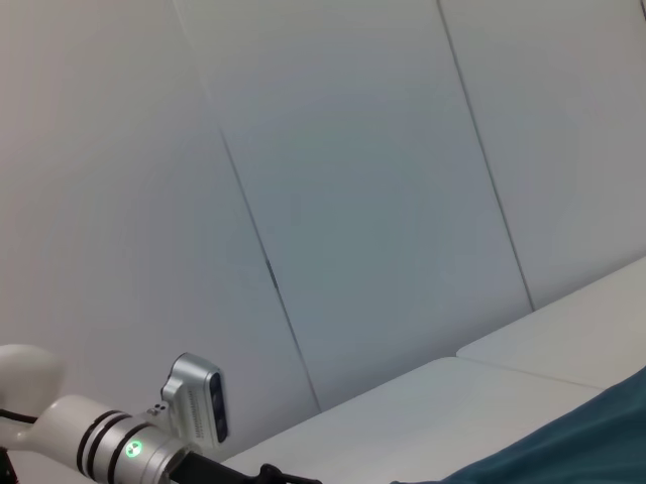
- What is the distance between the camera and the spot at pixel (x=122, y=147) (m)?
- 0.894 metres
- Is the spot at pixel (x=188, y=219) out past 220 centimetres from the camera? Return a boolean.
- false
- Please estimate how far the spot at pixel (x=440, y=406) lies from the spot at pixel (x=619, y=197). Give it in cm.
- 62.1 centimetres
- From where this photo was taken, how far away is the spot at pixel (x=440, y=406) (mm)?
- 782 millimetres
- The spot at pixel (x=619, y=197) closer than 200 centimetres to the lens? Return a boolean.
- true
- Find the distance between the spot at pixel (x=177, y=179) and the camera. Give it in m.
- 0.921 metres
